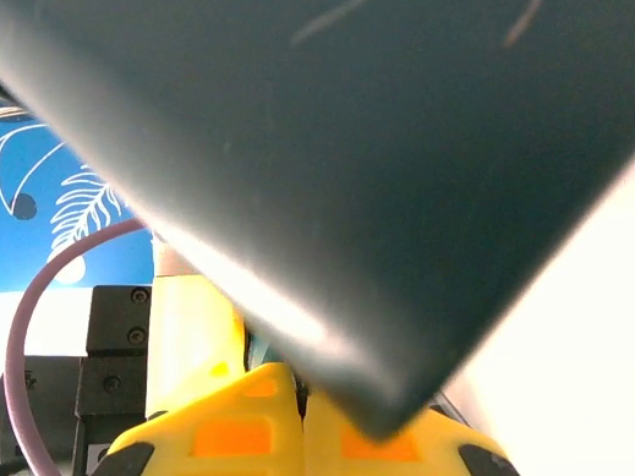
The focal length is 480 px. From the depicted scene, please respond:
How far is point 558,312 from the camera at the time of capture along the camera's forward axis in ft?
0.953

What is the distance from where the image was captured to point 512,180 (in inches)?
1.30

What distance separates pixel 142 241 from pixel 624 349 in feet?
1.834

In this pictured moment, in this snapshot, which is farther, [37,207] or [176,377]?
[37,207]

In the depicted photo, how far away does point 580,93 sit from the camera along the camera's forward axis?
0.032m

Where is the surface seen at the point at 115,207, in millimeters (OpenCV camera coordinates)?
(-271, -41, 631)

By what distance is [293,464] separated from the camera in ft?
0.202

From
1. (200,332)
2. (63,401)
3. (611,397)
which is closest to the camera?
(200,332)

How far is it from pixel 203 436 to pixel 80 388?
112mm

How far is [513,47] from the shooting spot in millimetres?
33

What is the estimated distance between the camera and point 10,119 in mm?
595

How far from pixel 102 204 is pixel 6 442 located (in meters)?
0.465

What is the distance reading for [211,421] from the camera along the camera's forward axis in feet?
0.236

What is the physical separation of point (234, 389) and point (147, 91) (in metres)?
0.054

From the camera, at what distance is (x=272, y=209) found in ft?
0.124

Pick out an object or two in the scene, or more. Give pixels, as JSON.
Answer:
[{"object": "padlock", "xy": [261, 349]}]

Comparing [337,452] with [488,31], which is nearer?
[488,31]

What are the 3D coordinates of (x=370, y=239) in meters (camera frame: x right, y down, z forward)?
(0.004, 0.000, 0.035)
